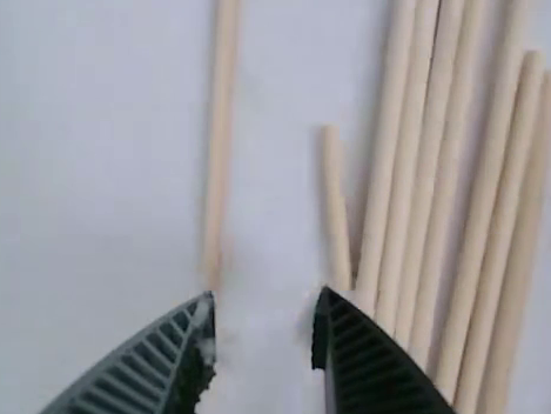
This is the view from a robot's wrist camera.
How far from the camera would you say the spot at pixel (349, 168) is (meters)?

0.155 m.

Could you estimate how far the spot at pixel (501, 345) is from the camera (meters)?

0.165 m.

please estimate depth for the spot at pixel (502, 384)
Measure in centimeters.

16.7 cm.

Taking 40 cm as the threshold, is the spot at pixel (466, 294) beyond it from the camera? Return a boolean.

False

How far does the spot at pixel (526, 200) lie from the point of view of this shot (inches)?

6.1 in.

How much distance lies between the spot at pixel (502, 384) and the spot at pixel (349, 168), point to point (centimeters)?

8.0 cm.

